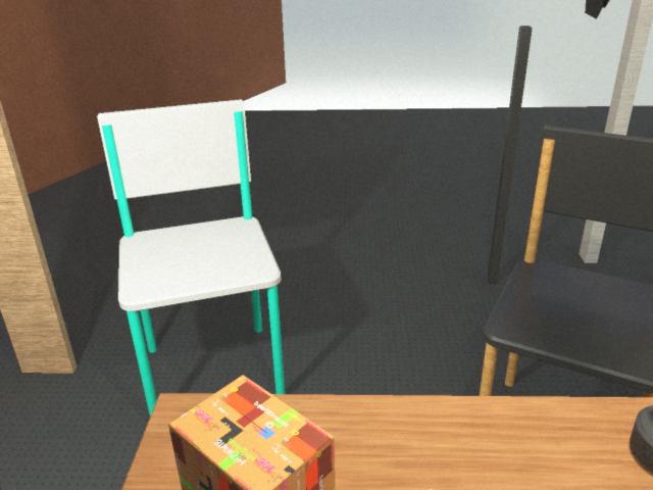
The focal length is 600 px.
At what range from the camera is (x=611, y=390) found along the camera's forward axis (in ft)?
6.227

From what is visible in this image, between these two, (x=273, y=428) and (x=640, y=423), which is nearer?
(x=273, y=428)

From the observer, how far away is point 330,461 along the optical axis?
0.389m

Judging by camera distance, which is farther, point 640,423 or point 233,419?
point 640,423

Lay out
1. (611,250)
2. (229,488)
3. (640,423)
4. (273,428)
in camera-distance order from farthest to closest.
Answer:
(611,250)
(640,423)
(273,428)
(229,488)

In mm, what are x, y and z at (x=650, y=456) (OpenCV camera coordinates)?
(292, 191, 541)

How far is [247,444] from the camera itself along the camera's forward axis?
1.242ft

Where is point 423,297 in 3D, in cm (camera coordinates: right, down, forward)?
(38.5, 20.8, 237.5)

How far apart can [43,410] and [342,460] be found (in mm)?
1616

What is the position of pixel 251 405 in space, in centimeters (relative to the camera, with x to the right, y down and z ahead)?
(-5.1, 10.9, 40.8)

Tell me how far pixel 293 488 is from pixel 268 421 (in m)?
0.047

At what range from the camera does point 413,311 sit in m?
2.293

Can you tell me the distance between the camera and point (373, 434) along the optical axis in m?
0.596

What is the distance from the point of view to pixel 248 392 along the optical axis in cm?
42.0

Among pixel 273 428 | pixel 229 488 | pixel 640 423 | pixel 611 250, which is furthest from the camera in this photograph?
pixel 611 250

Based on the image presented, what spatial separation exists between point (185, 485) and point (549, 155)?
1.371 meters

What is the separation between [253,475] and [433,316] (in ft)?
6.428

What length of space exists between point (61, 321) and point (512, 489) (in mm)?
1736

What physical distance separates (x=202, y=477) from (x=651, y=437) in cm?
40.3

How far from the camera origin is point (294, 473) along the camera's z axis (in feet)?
1.185

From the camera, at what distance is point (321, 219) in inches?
117.87

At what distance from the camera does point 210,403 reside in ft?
1.348
